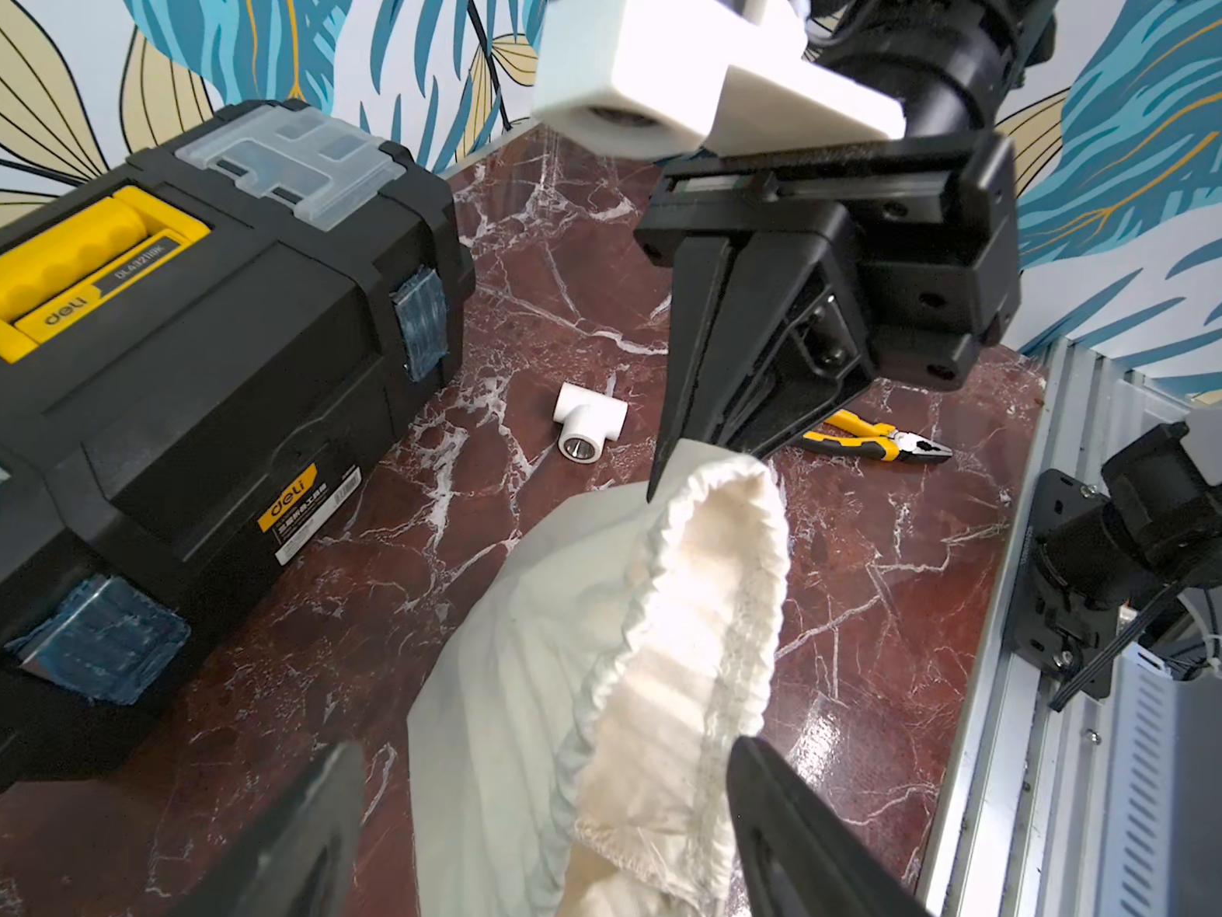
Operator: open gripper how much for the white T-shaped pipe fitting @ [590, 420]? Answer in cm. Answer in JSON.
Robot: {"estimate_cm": 6.0}
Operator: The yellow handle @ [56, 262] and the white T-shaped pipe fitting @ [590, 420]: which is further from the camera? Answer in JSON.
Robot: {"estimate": "white T-shaped pipe fitting"}
